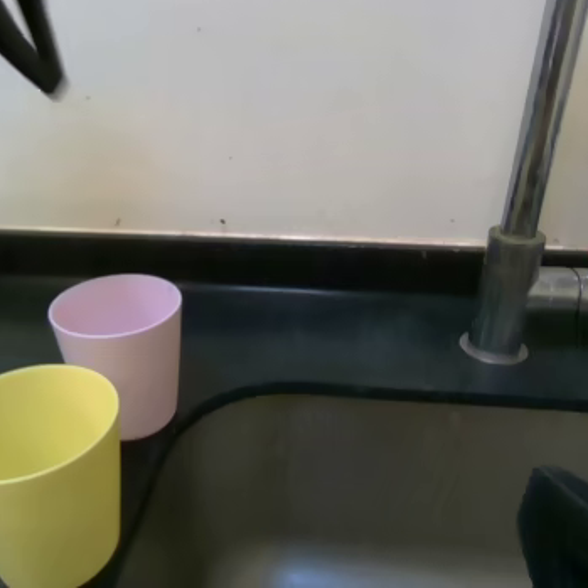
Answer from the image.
(1) If fog creeps into the image from the top edge, which of the faucet or the yellow cup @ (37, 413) is swallowed first?
Solution: the faucet
(2) If you push the yellow cup toward the centre of the photo, on which side of it are you, left or right?
Solution: left
(3) With 12 o'clock as straight ahead, which is closer to the direction of the faucet for a viewer in front of the camera looking back at it: 9 o'clock or 3 o'clock?
Solution: 9 o'clock
(4) If the arm must stay on the far side of the faucet from the yellow cup, which side of the faucet should it be on, right or left?
Solution: right
(5) After turning the picture upside down, would the yellow cup end up nearer the top edge than the faucet?
Solution: yes
